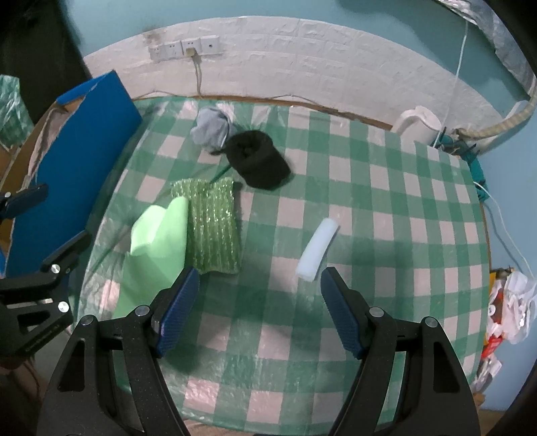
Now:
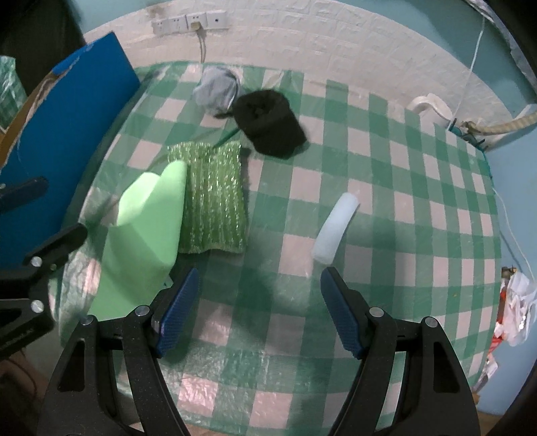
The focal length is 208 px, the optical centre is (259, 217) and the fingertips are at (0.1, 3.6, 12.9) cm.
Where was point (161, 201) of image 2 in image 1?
[168, 232]
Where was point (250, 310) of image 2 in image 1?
[245, 321]
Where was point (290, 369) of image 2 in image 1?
[280, 371]
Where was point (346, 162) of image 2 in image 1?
[327, 189]
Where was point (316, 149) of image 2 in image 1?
[300, 180]
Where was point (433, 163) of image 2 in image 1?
[413, 181]
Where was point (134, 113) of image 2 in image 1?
[138, 149]
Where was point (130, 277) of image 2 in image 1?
[145, 295]
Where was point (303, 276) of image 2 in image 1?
[290, 291]
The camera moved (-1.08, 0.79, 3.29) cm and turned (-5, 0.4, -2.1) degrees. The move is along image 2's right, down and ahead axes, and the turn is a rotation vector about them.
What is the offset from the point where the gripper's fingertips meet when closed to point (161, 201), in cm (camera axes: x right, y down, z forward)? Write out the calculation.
In image 1: (168, 232)
Lens distortion: small
Corrected for the turn = (168, 232) rotated by (5, -0.4, 2.1) degrees = (166, 210)
Parallax in y = 210 - 201 = 9 px, too small to triangulate
Depth by eye ≈ 15.1 cm
Right of the camera ≈ -7.7 cm
Down from the camera ≈ -1.3 cm
Offset = (right, down, depth) - fingertips = (-7.7, -1.3, 15.1) - (0.1, 3.6, 12.9) = (-7.8, -4.9, 2.2) cm
Between the fingers? no
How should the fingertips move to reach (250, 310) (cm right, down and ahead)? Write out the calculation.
In image 1: (245, 321)
Lens distortion: too large to triangulate
Depth by eye ≈ 15.5 cm
Right of the camera ≈ -0.8 cm
Down from the camera ≈ 7.5 cm
Offset = (right, down, depth) - fingertips = (-0.8, 7.5, 15.5) - (0.1, 3.6, 12.9) = (-0.9, 3.9, 2.6) cm
Between the fingers? no
